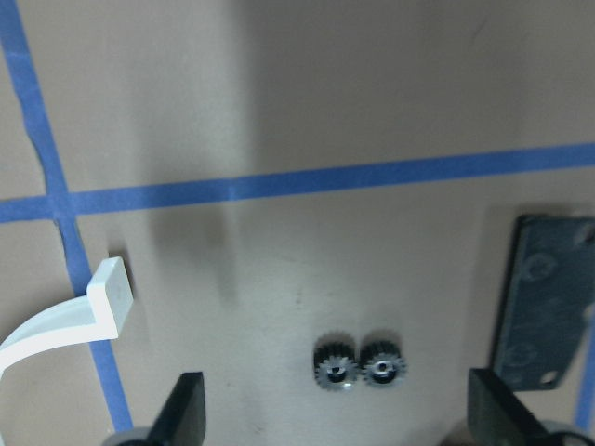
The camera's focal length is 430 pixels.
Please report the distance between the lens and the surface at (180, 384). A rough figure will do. 0.13m
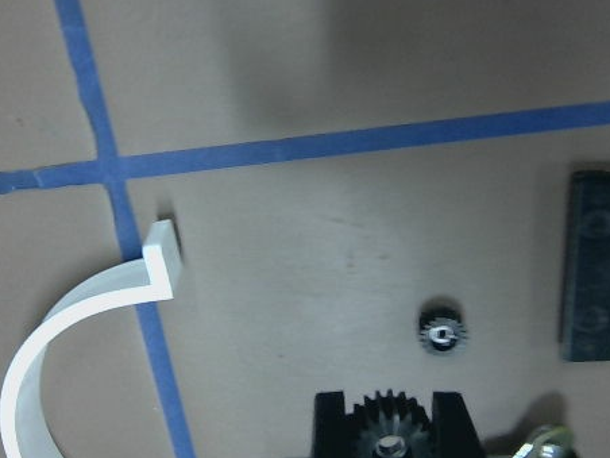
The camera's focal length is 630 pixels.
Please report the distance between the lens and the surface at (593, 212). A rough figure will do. 0.26m
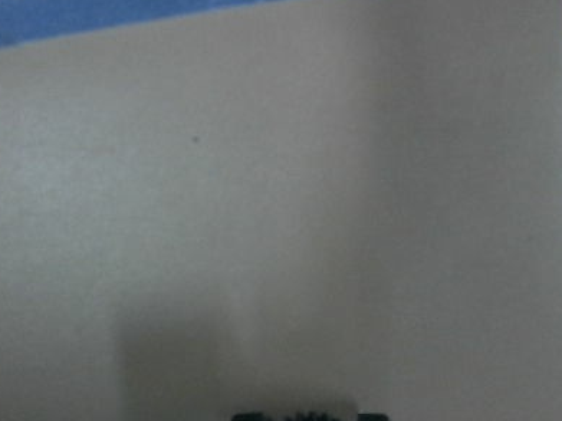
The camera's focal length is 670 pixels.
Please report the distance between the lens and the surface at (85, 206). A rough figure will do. 0.14m
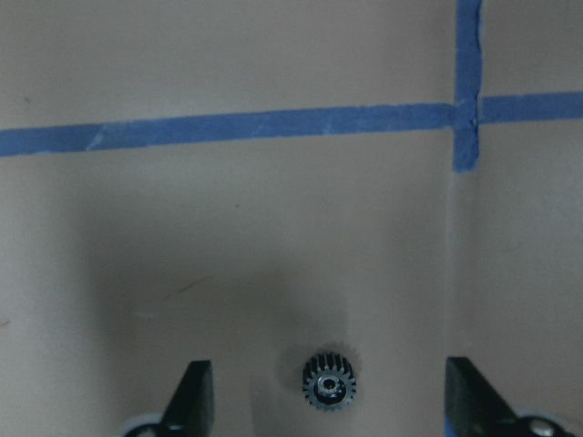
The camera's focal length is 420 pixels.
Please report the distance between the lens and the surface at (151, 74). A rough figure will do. 0.16m
